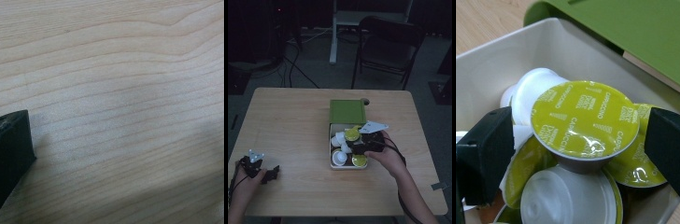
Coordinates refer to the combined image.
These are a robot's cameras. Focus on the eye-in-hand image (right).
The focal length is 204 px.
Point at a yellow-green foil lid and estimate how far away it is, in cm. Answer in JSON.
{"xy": [584, 119], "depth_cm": 9.7}
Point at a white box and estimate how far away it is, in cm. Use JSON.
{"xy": [460, 79], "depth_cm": 13.2}
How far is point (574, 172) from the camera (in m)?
0.103
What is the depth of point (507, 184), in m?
0.107
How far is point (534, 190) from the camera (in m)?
0.105
